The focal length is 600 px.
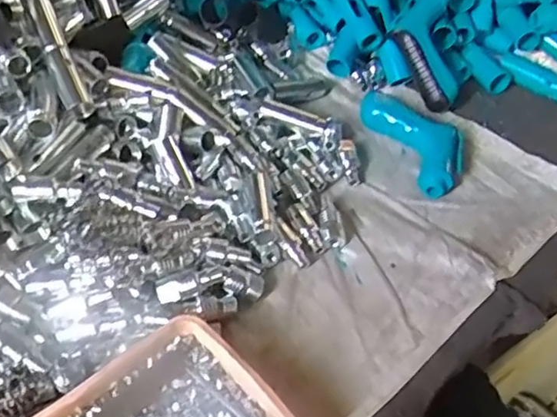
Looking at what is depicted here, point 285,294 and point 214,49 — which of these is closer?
point 285,294

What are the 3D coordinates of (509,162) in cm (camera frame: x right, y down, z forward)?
(24.8, -5.0, 63.8)

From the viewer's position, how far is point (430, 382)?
47.6 centimetres

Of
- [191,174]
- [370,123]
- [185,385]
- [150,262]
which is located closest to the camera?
[185,385]

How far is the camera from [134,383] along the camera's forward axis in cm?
43.8

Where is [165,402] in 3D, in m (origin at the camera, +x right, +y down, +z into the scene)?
(-0.080, 0.139, 0.434)

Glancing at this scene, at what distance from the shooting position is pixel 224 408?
0.43 metres

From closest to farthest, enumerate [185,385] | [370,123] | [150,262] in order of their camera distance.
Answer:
[185,385] < [150,262] < [370,123]

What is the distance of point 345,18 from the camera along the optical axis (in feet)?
2.33

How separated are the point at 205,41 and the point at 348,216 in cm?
28.8

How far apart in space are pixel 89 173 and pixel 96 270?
0.09 meters

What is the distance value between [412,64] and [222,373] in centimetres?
41.8

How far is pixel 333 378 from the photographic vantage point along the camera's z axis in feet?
1.52

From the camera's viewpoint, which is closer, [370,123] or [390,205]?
[390,205]

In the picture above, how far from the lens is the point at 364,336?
1.619 ft

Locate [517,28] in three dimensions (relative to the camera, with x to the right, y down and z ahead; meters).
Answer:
(0.290, -0.218, 0.718)

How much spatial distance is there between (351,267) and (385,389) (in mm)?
118

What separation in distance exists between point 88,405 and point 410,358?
24.5 centimetres

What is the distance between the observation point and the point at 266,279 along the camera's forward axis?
526 millimetres

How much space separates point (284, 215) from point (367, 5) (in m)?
0.31

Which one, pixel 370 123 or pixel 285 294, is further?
pixel 370 123

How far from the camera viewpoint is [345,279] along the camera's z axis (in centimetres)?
53.3

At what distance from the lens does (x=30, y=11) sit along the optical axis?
559 millimetres
